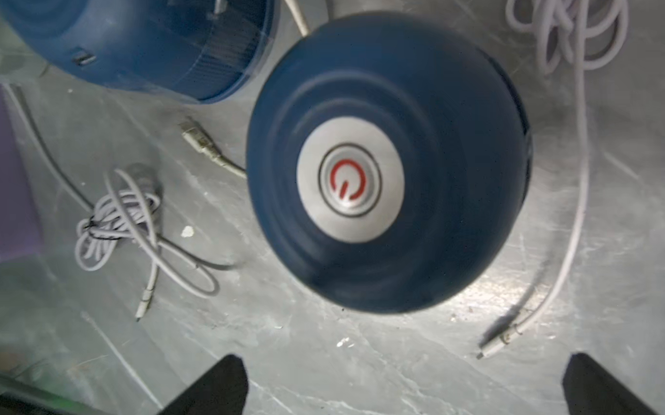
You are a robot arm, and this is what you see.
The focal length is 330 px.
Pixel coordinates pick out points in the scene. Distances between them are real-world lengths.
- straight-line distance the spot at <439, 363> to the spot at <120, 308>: 11.8 inches.
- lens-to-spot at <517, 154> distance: 3.0 inches.
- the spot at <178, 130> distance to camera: 10.6 inches.
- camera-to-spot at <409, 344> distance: 8.4 inches.
